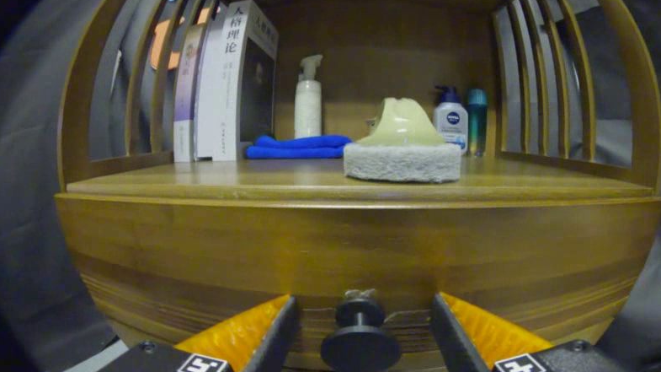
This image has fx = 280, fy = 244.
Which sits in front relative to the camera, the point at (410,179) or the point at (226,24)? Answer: the point at (410,179)
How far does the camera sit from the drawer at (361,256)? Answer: 132 mm
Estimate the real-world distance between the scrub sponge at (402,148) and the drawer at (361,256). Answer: 67 mm
